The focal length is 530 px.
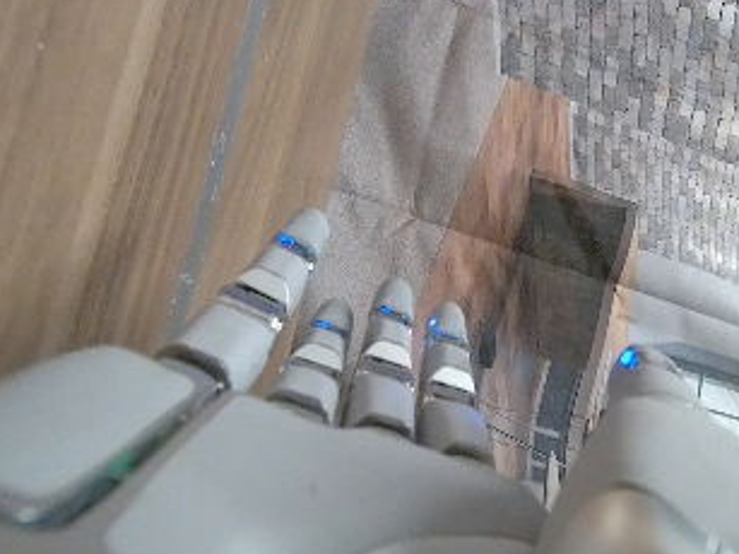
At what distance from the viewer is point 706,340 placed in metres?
0.52

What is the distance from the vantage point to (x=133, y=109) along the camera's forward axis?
0.674 feet

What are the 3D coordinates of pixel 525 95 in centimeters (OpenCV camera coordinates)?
(17.2, -18.2, 56.2)

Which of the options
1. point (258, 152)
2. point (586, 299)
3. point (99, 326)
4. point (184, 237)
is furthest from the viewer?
point (586, 299)

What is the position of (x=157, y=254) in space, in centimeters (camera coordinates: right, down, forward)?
(-8.3, -0.8, 24.3)

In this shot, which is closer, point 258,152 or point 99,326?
point 99,326

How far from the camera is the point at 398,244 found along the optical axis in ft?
1.81

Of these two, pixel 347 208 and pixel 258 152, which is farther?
pixel 347 208

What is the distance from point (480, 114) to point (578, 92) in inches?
4.57

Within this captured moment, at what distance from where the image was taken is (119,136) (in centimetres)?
20.0

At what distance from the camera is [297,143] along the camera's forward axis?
15.79 inches

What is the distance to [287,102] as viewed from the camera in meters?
0.36

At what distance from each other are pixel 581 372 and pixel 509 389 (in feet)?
0.26

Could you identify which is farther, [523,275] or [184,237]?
[523,275]

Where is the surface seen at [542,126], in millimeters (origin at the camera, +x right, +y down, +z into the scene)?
(189, -151, 555)

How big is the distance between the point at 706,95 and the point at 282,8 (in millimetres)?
500

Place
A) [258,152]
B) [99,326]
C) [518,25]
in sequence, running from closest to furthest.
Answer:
[99,326], [258,152], [518,25]

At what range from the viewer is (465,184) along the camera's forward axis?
55.3 centimetres

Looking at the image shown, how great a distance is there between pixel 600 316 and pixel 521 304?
87 mm

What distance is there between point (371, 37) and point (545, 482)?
455mm

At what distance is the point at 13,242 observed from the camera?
0.548 ft

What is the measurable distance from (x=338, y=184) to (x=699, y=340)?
1.357 ft

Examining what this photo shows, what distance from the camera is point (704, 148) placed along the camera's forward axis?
55.0 cm
